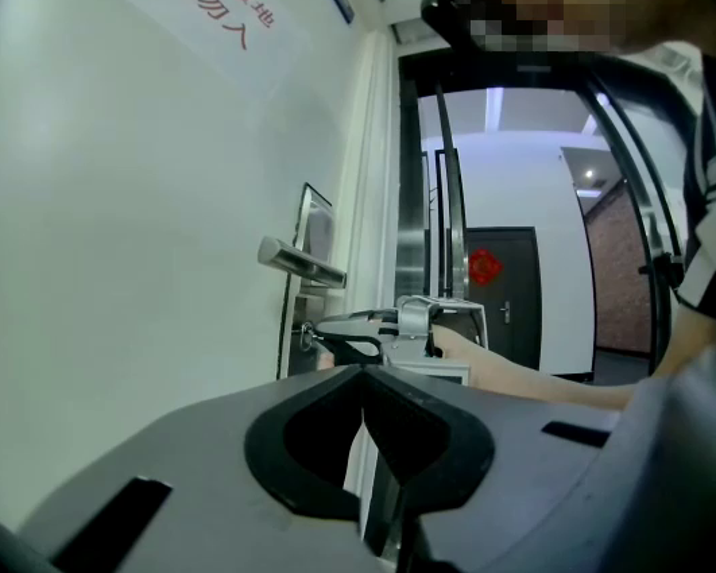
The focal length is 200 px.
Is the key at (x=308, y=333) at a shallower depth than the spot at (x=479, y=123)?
yep
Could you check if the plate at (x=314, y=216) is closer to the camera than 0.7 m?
yep
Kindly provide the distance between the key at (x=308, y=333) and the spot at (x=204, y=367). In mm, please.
About 136 mm.
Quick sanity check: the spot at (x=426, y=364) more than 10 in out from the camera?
nope
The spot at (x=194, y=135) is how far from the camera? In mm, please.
Roughly 121 mm from the viewpoint.
